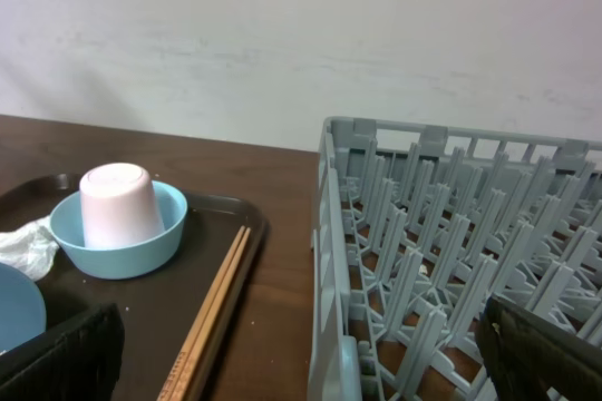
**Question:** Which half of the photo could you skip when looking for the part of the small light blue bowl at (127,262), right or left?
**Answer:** right

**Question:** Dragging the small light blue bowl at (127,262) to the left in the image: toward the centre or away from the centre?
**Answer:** away from the centre

